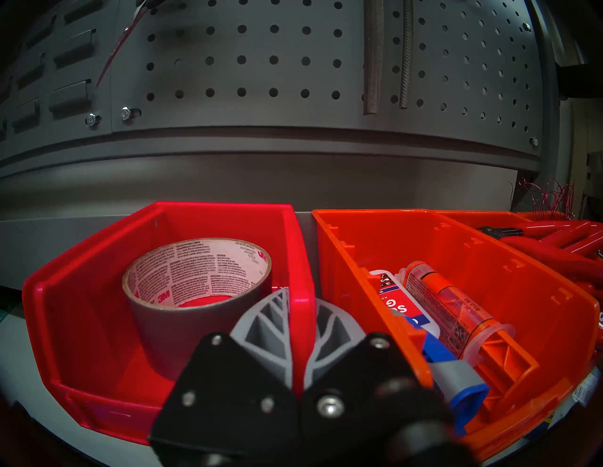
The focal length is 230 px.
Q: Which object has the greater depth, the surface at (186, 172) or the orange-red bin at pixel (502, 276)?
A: Probably the surface at (186, 172).
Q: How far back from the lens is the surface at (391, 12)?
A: Estimated at 15.6 cm.
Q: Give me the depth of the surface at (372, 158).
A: The surface at (372, 158) sits about 31.5 cm away.
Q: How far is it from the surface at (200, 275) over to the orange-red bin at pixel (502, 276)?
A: Just about 19.7 cm.
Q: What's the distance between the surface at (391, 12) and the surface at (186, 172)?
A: Somewhere around 28.4 cm.
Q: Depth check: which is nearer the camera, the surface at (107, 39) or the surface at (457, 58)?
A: The closer one is the surface at (107, 39).
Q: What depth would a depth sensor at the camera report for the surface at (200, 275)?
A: Depth: 17.3 cm.
